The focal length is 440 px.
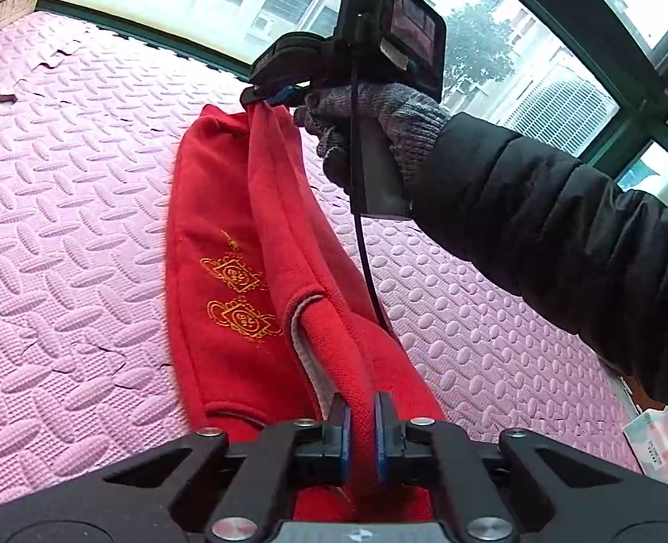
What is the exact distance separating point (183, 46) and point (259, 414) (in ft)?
2.161

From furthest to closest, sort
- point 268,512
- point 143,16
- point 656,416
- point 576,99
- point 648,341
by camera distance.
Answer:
point 576,99 > point 143,16 > point 656,416 > point 648,341 > point 268,512

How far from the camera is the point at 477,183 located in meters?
0.252

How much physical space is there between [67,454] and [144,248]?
0.170m

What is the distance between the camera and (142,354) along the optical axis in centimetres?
24.2

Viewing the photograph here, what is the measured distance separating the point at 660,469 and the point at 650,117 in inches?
32.12

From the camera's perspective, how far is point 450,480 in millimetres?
76

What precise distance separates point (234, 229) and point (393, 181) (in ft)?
0.471

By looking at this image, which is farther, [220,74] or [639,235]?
[220,74]

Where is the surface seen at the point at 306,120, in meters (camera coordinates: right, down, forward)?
(-0.022, -0.117, 0.324)

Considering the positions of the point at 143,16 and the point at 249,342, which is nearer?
the point at 249,342

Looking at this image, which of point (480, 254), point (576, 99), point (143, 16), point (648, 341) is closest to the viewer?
point (648, 341)

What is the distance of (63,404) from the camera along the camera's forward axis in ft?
0.623

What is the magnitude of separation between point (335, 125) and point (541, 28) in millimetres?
691

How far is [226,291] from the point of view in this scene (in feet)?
0.989

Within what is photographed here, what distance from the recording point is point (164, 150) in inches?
16.21

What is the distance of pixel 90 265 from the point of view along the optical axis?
266 millimetres

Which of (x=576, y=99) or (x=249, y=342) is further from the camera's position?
(x=576, y=99)

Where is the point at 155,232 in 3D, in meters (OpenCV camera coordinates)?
(-0.140, -0.032, 0.323)

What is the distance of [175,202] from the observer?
34.1 centimetres

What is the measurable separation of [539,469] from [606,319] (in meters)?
0.193

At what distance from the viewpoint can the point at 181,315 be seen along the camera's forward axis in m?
0.267

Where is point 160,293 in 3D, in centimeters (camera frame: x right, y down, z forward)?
(-11.9, 1.4, 28.3)
